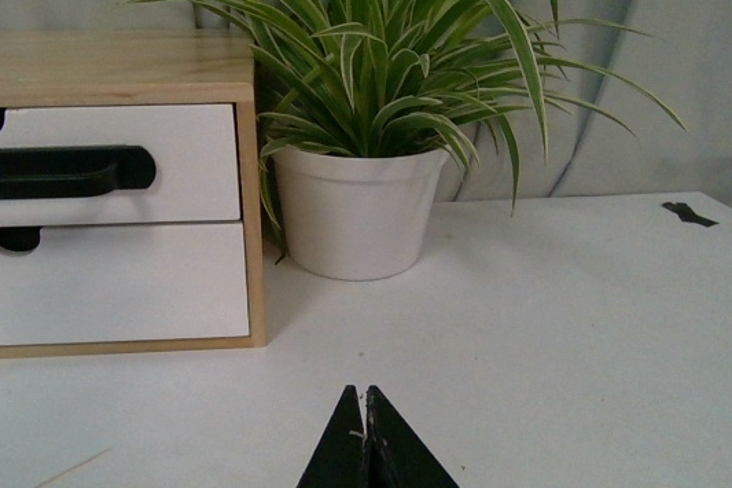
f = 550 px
For alignment with the potted plant, how should the TCP move across and up or down in its own frame? Reply in plain English.
Approximately 2.4 in right and 0.6 in up.
How big is the sideways gap from the hand to the white pot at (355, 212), and which way? Reply in plain English.
It comes to 1.5 in right.
So how far away from us is the potted plant in this picture? Reply in plain English.
Depth: 16.4 in.
Along the approach axis only, how far from the fingertips to the white pot? Reply in plain English.
About 14.7 in.
